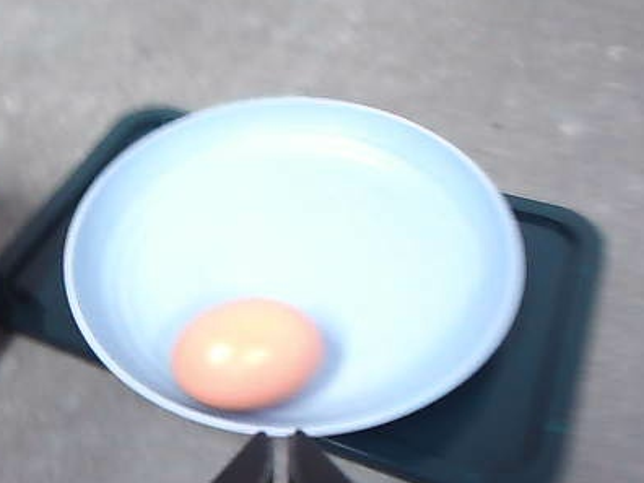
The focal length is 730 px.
closer to camera: pixel (508, 454) or pixel (485, 137)?
[a] pixel (485, 137)
[b] pixel (508, 454)
b
Less than 70 centimeters from the camera: is that where pixel (143, 161) is?
[a] Yes
[b] No
a
Straight-line distance, pixel (126, 147) to pixel (143, 161)?
[a] 7.1 centimeters
[b] 10.1 centimeters
[c] 5.0 centimeters
c
Is the separation between pixel (7, 88) and the camera under 34 centimeters?
[a] Yes
[b] No
b
Quick one: pixel (205, 317) nearer the lens than pixel (126, 147)?
[a] Yes
[b] No
a
How far is pixel (205, 317) located from pixel (485, 137)?
[a] 11.7 centimeters
[b] 21.9 centimeters
[c] 41.1 centimeters
b
i need the depth for pixel (197, 365)
[a] 6.2 centimeters
[b] 3.0 centimeters
[c] 13.0 centimeters
[d] 27.0 centimeters
d
